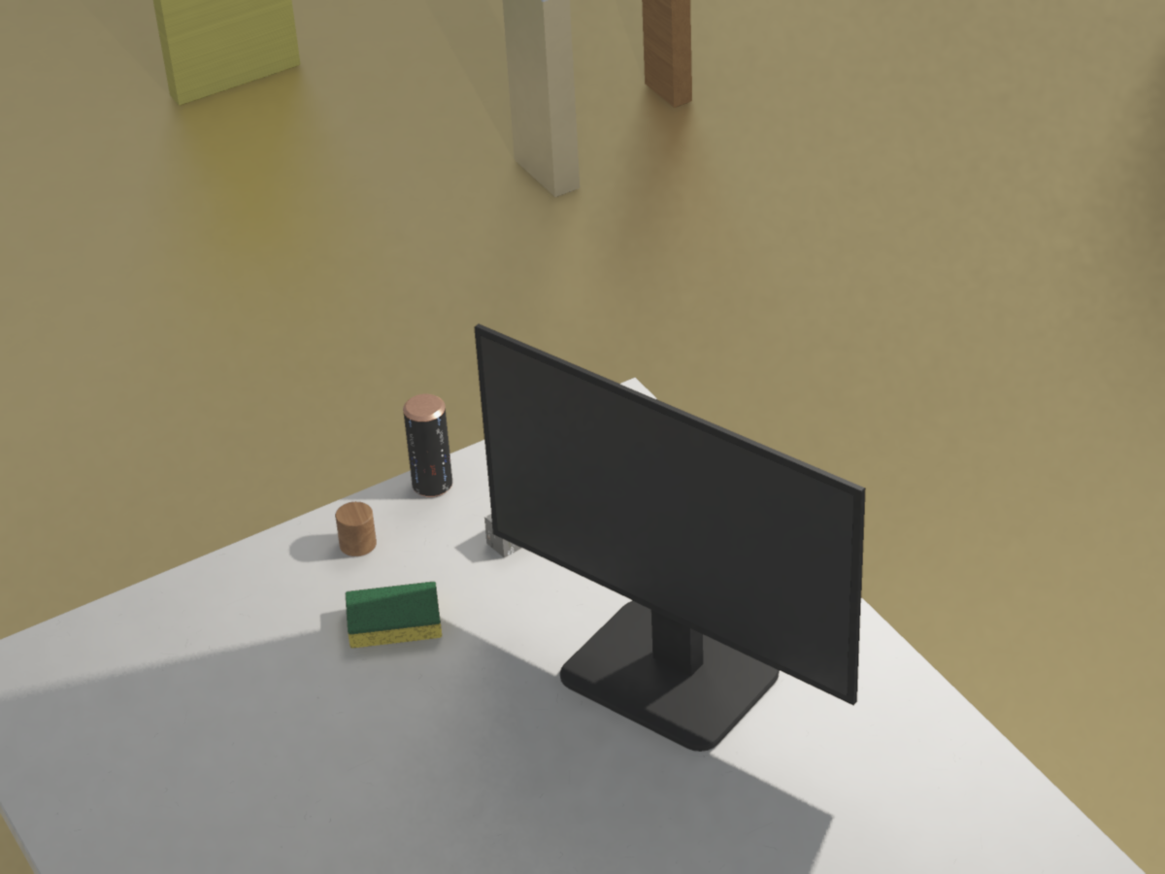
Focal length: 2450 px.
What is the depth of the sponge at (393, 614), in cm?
290.3
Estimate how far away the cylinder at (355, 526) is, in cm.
309.7
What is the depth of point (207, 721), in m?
2.861
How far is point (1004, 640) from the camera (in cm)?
406.1
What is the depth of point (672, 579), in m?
2.770
